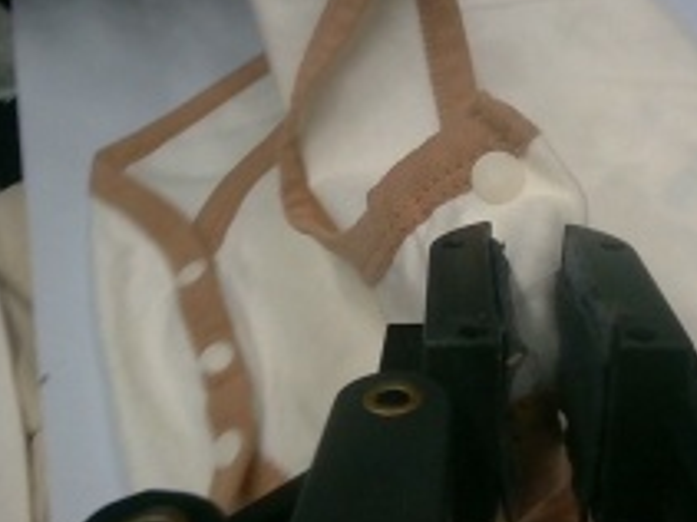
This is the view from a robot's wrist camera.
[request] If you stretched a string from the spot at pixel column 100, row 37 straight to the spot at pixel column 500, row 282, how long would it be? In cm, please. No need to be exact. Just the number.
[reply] 25
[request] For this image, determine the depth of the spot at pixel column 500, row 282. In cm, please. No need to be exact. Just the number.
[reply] 9
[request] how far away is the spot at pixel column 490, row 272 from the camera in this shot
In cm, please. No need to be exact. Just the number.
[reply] 9
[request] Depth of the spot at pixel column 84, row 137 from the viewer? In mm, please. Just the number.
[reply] 262
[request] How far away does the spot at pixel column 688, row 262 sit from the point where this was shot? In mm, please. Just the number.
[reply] 195
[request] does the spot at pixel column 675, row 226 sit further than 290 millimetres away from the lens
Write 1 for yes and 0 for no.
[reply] 0
